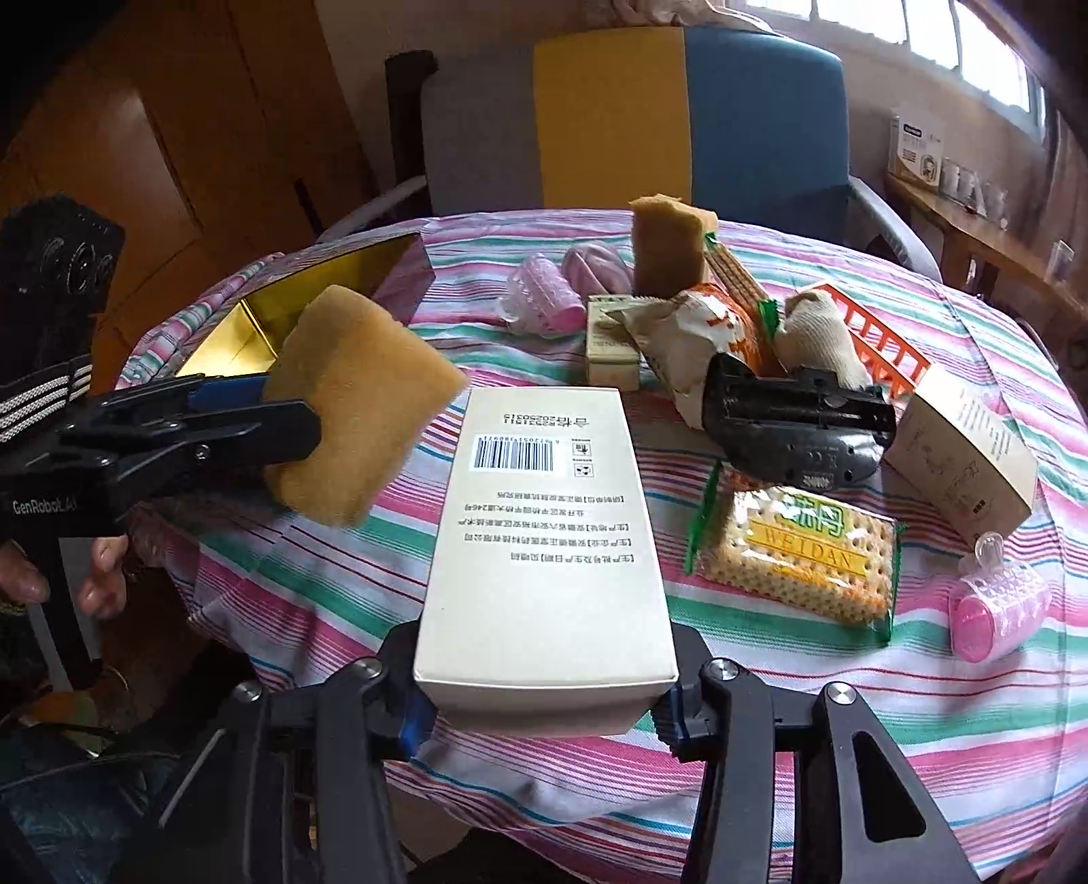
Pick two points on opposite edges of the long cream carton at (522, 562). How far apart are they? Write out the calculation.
True size ≈ 4.9 cm
Endpoints: (431, 562), (659, 562)
Size in the image = 659 - 431 = 228 px
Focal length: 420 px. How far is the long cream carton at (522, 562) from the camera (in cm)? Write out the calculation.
Depth = focal length · true size / size in the image = 420 · 4.9 / 228 = 9.0 cm
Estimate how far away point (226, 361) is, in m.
0.381
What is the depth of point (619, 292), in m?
0.278
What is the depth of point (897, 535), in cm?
14.0
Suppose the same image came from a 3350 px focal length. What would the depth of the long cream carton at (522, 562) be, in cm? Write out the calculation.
Depth = focal length · true size / size in the image = 3350 · 4.9 / 228 = 72.0 cm
